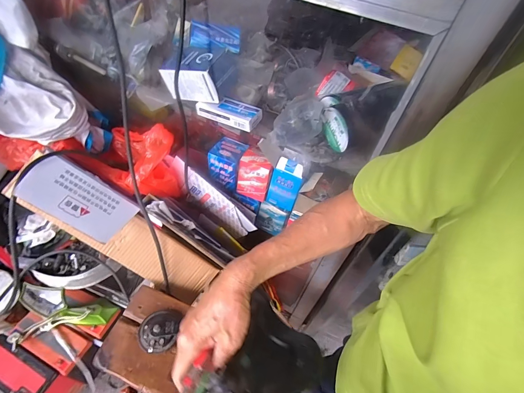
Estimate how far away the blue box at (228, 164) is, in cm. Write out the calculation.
Opposite edges: (231, 139), (218, 182)
Actual span ≈ 9.4 cm
Span in the image = √((231 − 218)² + (182 − 139)²) = 45 px
Focal length ≈ 290 px
Depth = focal length × actual span / span in the image = 290 × 9.4 / 45 = 60.6 cm
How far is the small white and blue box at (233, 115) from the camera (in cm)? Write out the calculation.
Opposite edges: (196, 103), (258, 123)
Actual span ≈ 11.1 cm
Span in the image = √((258 − 196)² + (123 − 103)²) = 65 px
Depth = focal length × actual span / span in the image = 290 × 11.1 / 65 = 49.5 cm
